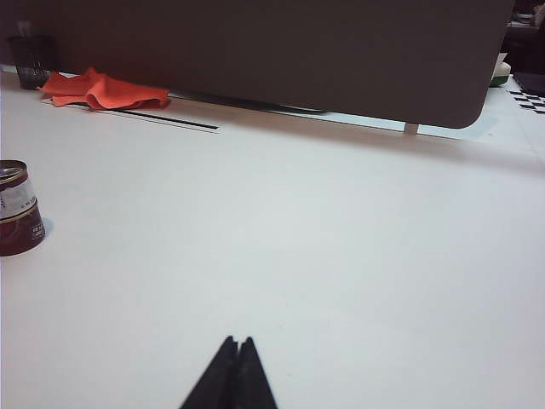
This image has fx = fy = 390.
### What's the distance from my viewpoint to point column 494, row 100?
926mm.

### At what distance from the camera does point column 77, row 333 appear?
284mm.

### Distance of point column 94, row 23 from the lens?
794mm.

### Depth-wise, how much farther is point column 300, row 83 than point column 331, row 234?
300mm.

### is point column 206, row 319 more distant from the lens than point column 385, row 394
Answer yes or no.
Yes.

